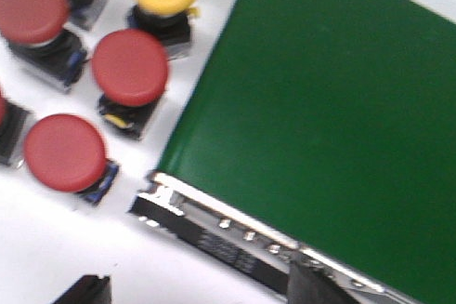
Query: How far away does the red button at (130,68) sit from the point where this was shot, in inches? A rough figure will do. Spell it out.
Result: nine inches
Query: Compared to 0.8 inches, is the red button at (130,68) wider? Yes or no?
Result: yes
